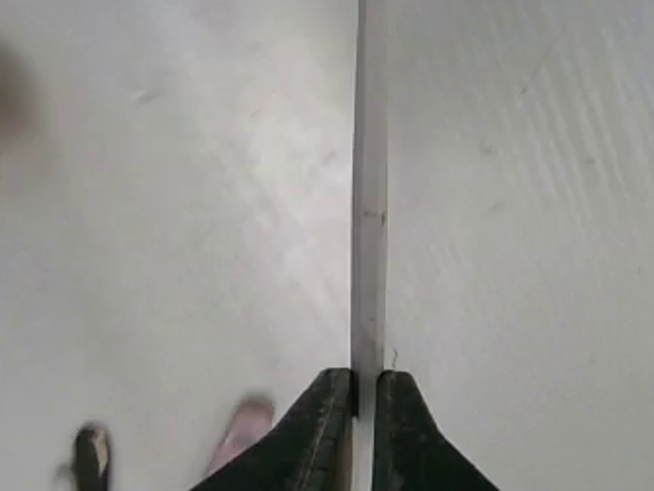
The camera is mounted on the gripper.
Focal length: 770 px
Say which is more distant from the camera: the surface at (555, 272) or the surface at (6, 470).
A: the surface at (555, 272)
B: the surface at (6, 470)
=> B
How long would a straight line from the surface at (439, 276) to the surface at (331, 96) be?
A: 10.5 centimetres
B: 5.7 centimetres
=> B
Which is the far one, the surface at (296, 325) or the surface at (331, 96)?
A: the surface at (331, 96)
B: the surface at (296, 325)
=> B
Distance, the surface at (555, 272) to the surface at (602, 337)?
A: 28.5 centimetres
B: 13.0 centimetres
C: 2.7 centimetres
D: 5.9 centimetres
=> C
Which is nearer to the camera, would you say: the surface at (488, 10) or the surface at (439, 276)?
A: the surface at (488, 10)
B: the surface at (439, 276)
=> A
Say how far the surface at (296, 325) is from the surface at (6, 470).
A: 11.5 centimetres
B: 6.7 centimetres
=> A
